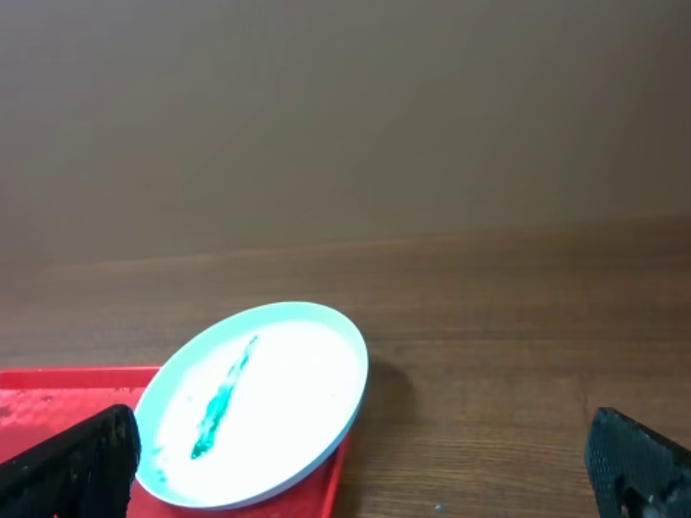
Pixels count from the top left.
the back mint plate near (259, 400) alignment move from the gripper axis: Left by 80mm, then down by 175mm.
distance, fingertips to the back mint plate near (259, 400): 281mm.
